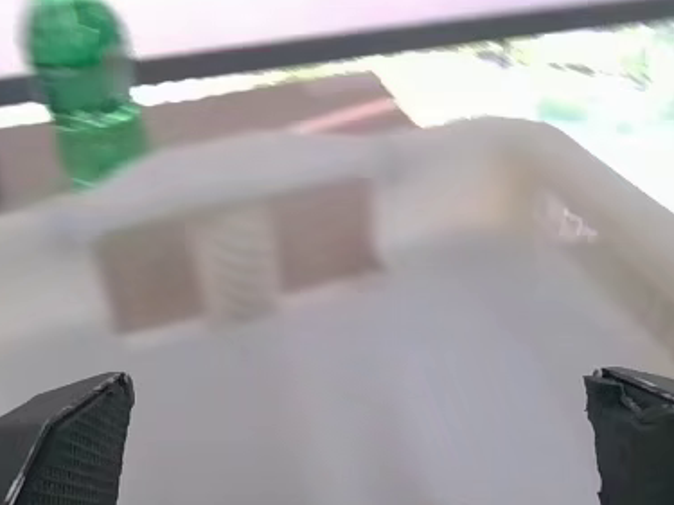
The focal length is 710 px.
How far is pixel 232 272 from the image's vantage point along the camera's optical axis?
0.968ft

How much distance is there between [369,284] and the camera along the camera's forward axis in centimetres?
29.7

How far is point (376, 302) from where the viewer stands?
0.29m

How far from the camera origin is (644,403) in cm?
8.7

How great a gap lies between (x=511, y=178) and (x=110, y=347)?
19.0cm

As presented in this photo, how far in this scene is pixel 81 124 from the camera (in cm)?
45.7

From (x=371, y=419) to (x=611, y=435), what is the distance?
158 mm

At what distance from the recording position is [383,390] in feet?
0.84

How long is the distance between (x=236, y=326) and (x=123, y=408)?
182 millimetres

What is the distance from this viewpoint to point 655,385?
0.286 ft

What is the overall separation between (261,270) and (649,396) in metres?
0.22

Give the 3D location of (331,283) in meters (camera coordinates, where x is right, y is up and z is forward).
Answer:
(-0.003, -0.013, 0.296)

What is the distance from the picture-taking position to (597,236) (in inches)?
11.39

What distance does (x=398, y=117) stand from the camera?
568mm

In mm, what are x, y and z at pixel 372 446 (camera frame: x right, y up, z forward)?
(12, -66, 237)

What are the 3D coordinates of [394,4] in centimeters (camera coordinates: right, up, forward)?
(6.3, 27.4, 82.1)

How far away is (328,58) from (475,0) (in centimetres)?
17.8
